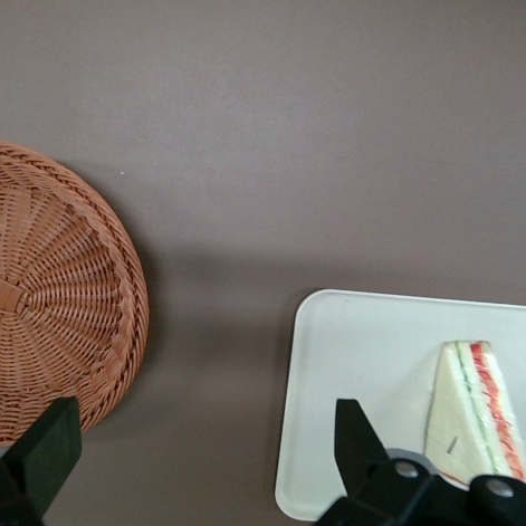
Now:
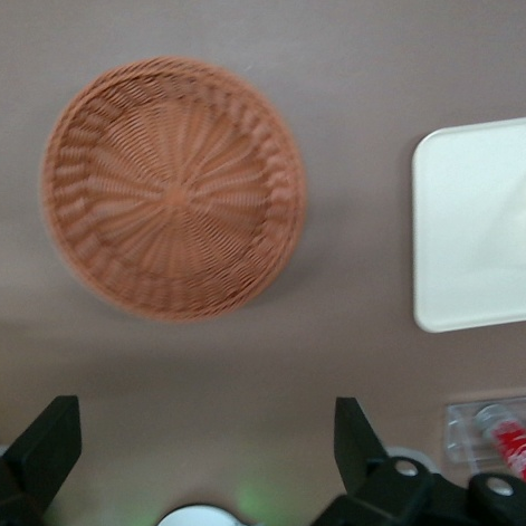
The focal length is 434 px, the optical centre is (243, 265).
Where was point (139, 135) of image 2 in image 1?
out of view
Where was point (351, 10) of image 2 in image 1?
[249, 137]
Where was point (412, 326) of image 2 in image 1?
[271, 504]
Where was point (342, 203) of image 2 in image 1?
[207, 345]
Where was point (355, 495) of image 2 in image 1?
on the gripper
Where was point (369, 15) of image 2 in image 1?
[269, 146]
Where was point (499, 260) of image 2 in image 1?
hidden
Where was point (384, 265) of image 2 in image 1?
[247, 426]
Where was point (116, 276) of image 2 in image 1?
out of view
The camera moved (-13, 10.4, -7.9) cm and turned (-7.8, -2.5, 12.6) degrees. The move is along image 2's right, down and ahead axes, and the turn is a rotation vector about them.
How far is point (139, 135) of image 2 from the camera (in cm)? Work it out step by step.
In image 1: out of view, so can't triangulate
Depth by eye ~ 50.1 cm
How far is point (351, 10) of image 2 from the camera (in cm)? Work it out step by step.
In image 1: (249, 137)
Lens distortion: small
With the camera's turn undone = (249, 137) rotated by (7.8, 2.5, -12.6) degrees = (232, 70)
Parallax in x = 232 - 351 = -119 px
Pixels from centre = 232 - 243 = -11 px
Depth = (focal length * move right - pixels from centre * move ahead) / parallax = (434 * (-13) - (-11) * (-7.9)) / (-119) = (-5642 - 86.9) / (-119) = -5728.9 / (-119) = 48.1 cm
